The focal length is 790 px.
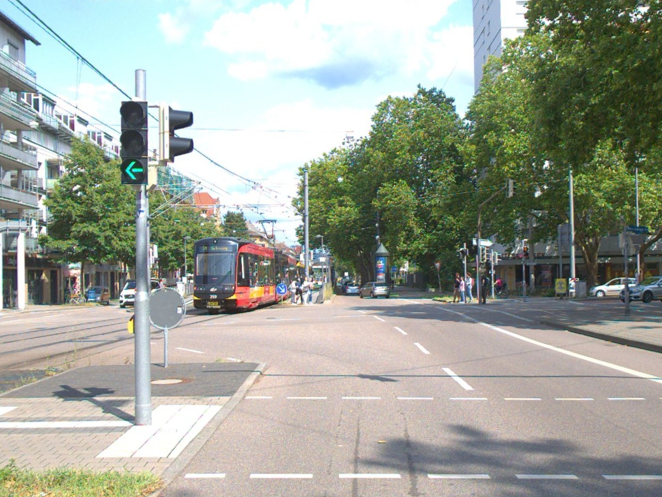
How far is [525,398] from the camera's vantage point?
398 inches

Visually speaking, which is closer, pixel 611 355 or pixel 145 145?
pixel 145 145

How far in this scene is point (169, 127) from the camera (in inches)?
321

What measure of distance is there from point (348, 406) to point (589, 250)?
63109 millimetres

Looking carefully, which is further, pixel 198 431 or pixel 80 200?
pixel 80 200

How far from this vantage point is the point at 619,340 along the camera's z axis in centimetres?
2000

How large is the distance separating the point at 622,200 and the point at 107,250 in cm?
4091

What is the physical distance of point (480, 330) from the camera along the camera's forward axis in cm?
2428

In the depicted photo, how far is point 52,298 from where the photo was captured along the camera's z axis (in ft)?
241

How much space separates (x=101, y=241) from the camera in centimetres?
6599

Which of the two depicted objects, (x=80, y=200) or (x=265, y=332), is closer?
(x=265, y=332)

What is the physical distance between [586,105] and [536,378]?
71.7 feet

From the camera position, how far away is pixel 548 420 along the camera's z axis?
850cm

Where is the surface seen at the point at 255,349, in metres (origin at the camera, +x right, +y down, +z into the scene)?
(-1.70, 2.17, 17.81)

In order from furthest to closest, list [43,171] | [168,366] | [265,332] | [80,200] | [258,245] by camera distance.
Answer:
[43,171] > [80,200] > [258,245] > [265,332] > [168,366]

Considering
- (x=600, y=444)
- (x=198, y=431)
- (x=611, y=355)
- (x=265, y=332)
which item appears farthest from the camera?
(x=265, y=332)

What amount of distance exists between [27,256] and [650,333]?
58385 mm

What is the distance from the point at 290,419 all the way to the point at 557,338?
14.0m

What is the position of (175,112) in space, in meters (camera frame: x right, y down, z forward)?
(-1.57, -1.30, 8.04)

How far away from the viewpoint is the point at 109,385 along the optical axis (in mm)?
11124

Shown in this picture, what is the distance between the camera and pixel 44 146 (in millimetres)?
73535

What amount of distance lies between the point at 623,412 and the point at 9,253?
204ft

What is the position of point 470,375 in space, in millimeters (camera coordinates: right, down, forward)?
(2247, 1942, 12629)
